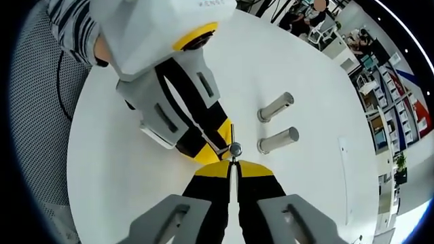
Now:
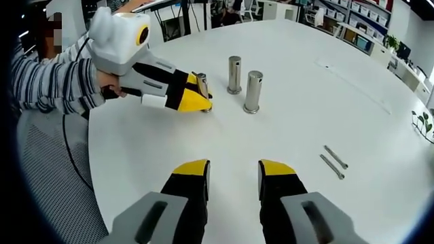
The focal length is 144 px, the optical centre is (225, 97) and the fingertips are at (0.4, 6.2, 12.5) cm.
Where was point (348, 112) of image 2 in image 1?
[322, 203]
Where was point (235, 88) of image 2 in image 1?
[266, 117]
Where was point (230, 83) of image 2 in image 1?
[265, 110]
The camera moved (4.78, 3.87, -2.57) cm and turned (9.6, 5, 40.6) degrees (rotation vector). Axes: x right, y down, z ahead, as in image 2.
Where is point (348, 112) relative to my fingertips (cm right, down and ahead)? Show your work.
Match in image 1: (322, 203)
Lens distortion: too large to triangulate
Depth: about 20.9 cm
Right of the camera: about 24.5 cm
Down from the camera: about 3.0 cm
Offset = (right, down, depth) - fingertips = (24.5, 3.0, 20.9) - (0.4, 6.2, 12.5) = (24.1, -3.2, 8.4) cm
Between the fingers? no
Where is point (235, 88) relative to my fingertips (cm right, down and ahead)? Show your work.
Match in image 1: (266, 117)
Lens distortion: small
Corrected for the turn = (266, 117) rotated by (-9.6, -5, -40.6) degrees = (266, 112)
Disparity in x = 266 - 235 = 31 px
Pixels from centre = 266 - 225 = 41 px
Depth = (focal length * move right - pixels from centre * move ahead) / disparity = (144 * 4.78 - 41 * (-2.57)) / 31 = (688.32 - (-105.37)) / 31 = 793.69 / 31 = 25.6 cm
Right of the camera = (x - centre x) * depth / focal length = (235 - 225) * 25.6 / 144 = 1.8 cm
Down from the camera = (y - centre y) * depth / focal length = (88 - 97) * 25.6 / 144 = -1.6 cm
Offset = (right, down, depth) - fingertips = (1.8, -1.6, 25.6) - (0.4, 6.2, 12.5) = (1.4, -7.8, 13.1) cm
Between the fingers? no
